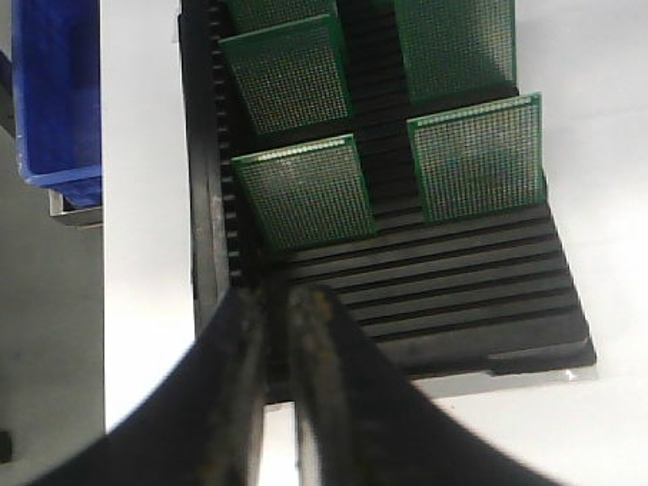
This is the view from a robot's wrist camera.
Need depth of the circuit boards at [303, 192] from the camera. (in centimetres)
35.2
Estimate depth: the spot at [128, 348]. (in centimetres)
39.4
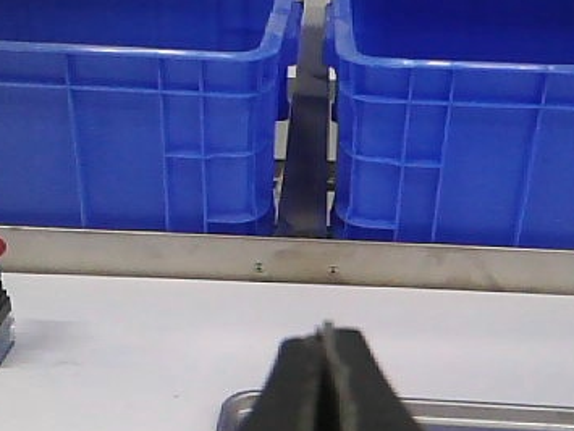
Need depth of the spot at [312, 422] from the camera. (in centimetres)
8.9
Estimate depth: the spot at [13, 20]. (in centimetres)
84.0
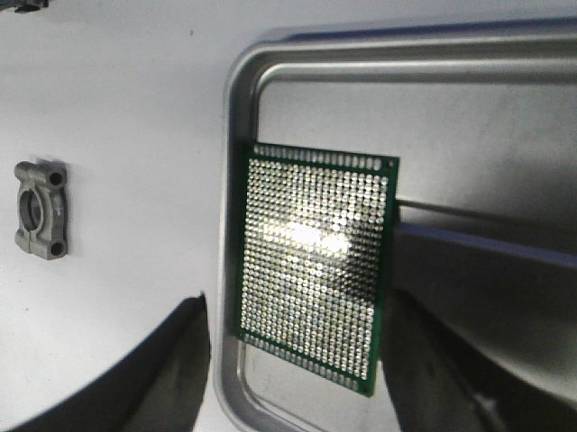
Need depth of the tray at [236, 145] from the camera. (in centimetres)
16.4
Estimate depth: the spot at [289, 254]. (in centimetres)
16.0
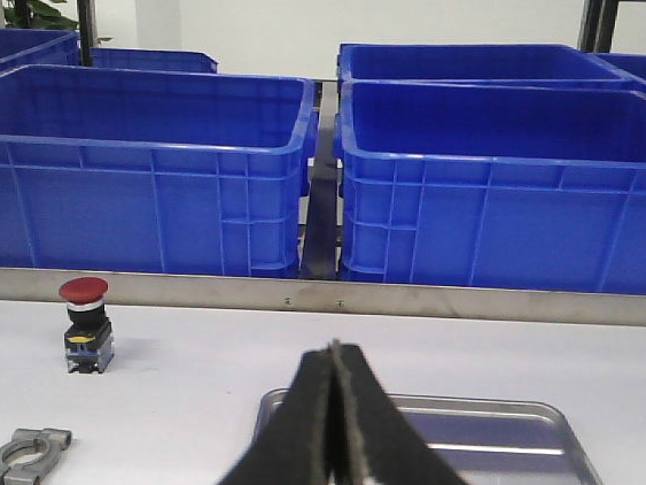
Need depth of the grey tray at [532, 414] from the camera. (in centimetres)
44.7
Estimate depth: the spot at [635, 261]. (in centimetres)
58.3
